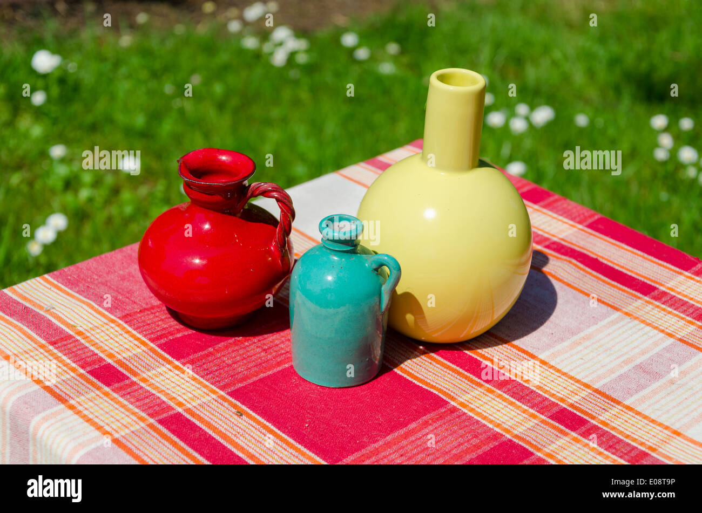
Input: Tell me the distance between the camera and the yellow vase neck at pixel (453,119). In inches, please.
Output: 34.5
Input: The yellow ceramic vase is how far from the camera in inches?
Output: 34.4
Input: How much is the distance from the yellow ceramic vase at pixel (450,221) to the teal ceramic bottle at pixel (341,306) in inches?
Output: 4.2
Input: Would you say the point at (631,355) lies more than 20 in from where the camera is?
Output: Yes.
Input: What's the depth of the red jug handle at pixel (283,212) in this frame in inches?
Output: 35.7
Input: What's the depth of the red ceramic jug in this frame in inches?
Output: 35.3
